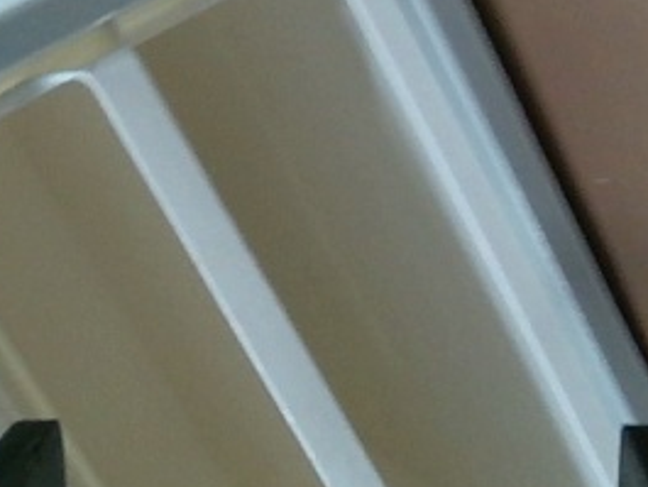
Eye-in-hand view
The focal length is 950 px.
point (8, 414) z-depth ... 21.9 centimeters
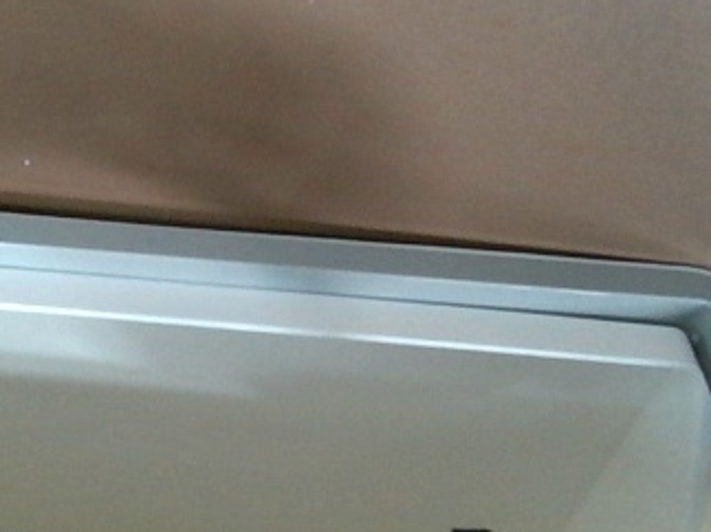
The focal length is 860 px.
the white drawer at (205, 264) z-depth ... 19.5 centimeters
